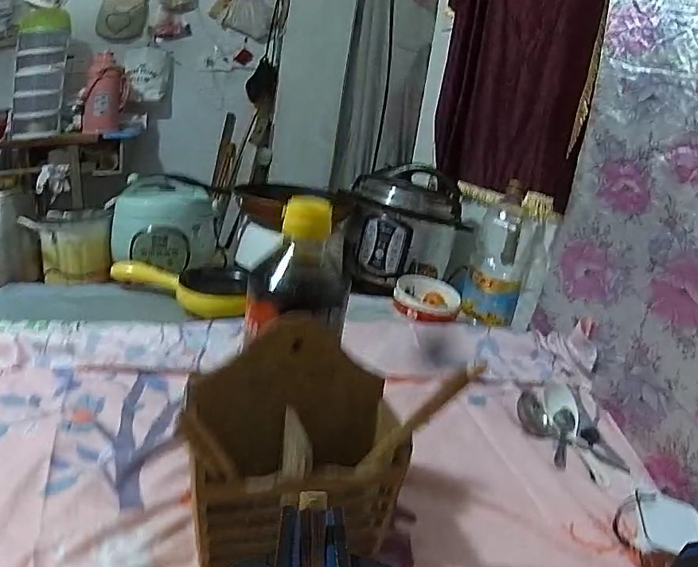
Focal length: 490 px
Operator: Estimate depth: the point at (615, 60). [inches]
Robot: 25.8 inches
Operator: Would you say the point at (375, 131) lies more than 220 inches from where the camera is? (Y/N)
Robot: N
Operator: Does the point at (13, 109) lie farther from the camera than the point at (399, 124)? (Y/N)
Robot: N
